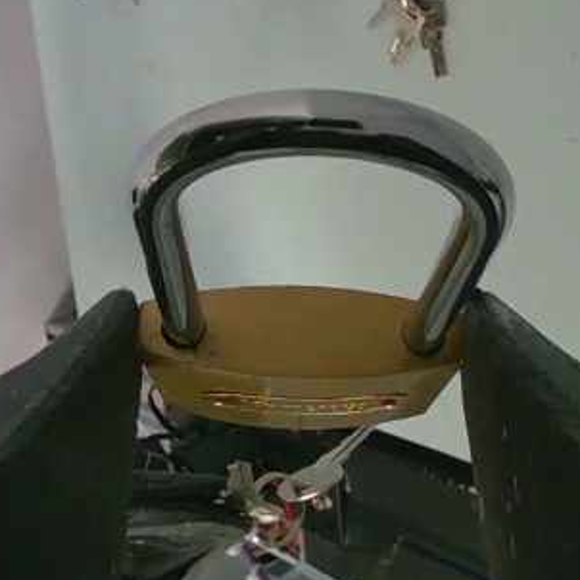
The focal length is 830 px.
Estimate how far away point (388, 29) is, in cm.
46.0
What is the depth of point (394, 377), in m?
0.14
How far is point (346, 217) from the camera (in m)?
0.52
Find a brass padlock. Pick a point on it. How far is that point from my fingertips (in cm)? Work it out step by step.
Where the fingertips would meet: at (305, 303), depth ≈ 14.9 cm
Brass padlock: at (298, 358), depth ≈ 14.5 cm
Ahead = object depth - fingertip depth = 14.5 - 14.9 = -0.4 cm
Right of the fingertips ≈ -0.1 cm
Down from the fingertips ≈ 0.9 cm
Straight-line distance = √(ahead² + right² + down²) = √((-0.4)² + (-0.1)² + 0.9²) = 1.0 cm
